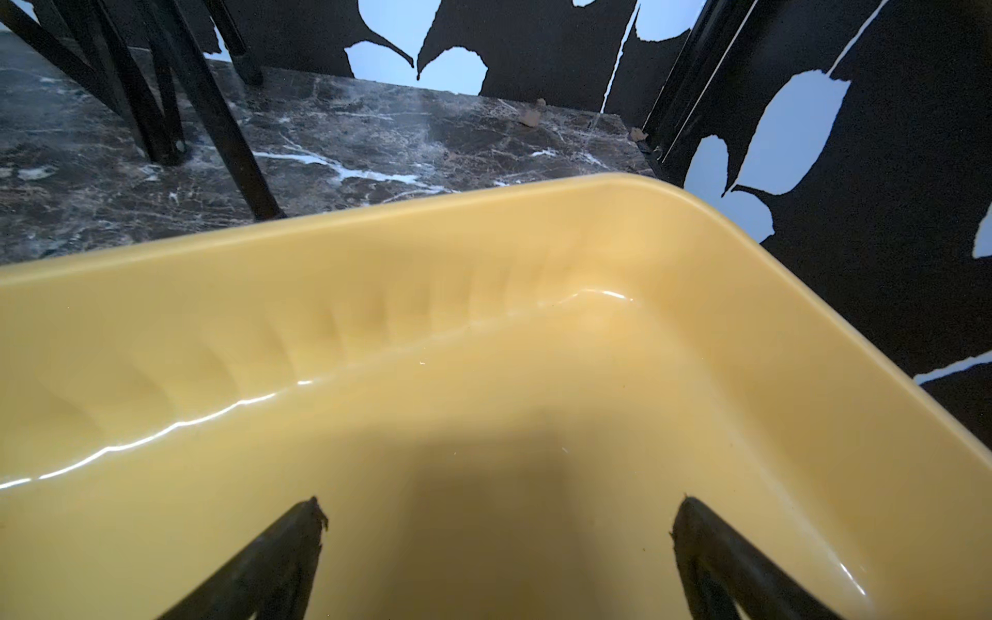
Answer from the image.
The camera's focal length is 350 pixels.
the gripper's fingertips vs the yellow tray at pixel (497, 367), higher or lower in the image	lower
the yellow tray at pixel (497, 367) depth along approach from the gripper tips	87 millimeters
